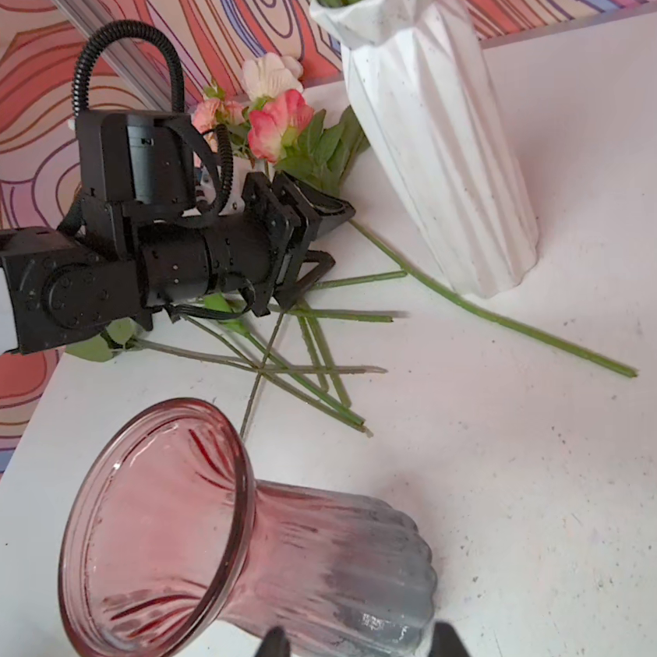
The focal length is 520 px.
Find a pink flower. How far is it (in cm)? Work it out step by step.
Location: (278, 124)
Endpoints: (253, 152), (298, 93)
Apparent span = sqrt((298 - 253)**2 + (152 - 93)**2) = 74 px
Physical span ~ 8.0 cm
Depth = focal length * physical span / apparent span = 520 * 8.0 / 74 = 56.2 cm
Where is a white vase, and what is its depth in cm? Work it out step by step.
Location: (418, 85)
Endpoints: (365, 131), (491, 85)
Apparent span = sqrt((491 - 365)**2 + (131 - 85)**2) = 134 px
Physical span ~ 7.4 cm
Depth = focal length * physical span / apparent span = 520 * 7.4 / 134 = 28.7 cm
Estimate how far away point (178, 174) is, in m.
0.343
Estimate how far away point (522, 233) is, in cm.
38.4
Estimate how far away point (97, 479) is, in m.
0.235
